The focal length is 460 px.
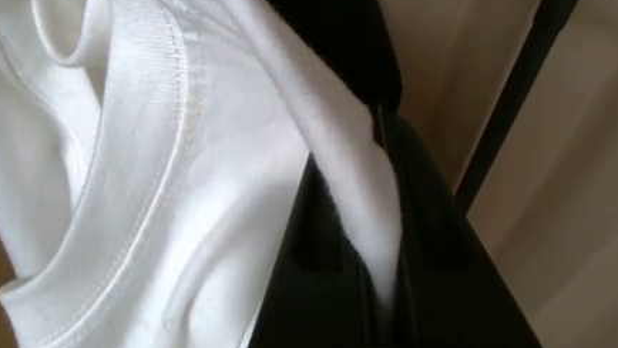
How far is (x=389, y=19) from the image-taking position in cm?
67.8

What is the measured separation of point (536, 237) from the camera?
78.9 centimetres

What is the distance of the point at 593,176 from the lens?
2.111 feet

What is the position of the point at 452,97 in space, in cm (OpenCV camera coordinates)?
(22.7, -12.1, 71.0)

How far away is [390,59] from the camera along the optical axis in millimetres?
685

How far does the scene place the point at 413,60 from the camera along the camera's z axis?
70.6cm

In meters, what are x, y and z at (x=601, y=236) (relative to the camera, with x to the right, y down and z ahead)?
(0.457, 0.097, 0.696)

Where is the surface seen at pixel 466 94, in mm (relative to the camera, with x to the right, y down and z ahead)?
(243, -122, 688)

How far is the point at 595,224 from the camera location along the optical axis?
0.69 m

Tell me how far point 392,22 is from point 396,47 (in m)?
0.05

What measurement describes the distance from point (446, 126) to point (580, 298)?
0.40 metres

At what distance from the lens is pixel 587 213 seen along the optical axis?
0.69 metres

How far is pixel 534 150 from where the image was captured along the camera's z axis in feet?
2.22

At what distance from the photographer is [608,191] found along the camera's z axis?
2.101 ft
